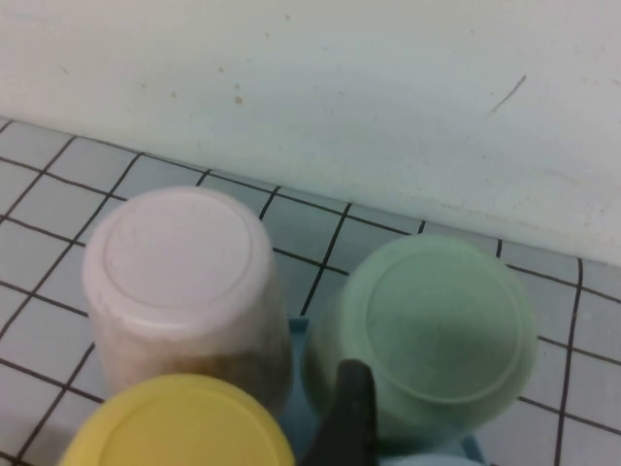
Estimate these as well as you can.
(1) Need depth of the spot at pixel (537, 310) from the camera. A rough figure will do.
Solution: 31 cm
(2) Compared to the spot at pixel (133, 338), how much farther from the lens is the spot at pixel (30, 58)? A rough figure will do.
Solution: 17 cm
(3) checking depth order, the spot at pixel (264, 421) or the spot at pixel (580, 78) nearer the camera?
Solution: the spot at pixel (264, 421)
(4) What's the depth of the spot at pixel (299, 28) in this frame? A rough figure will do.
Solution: 27 cm
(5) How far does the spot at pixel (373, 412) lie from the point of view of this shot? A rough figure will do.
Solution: 10 cm
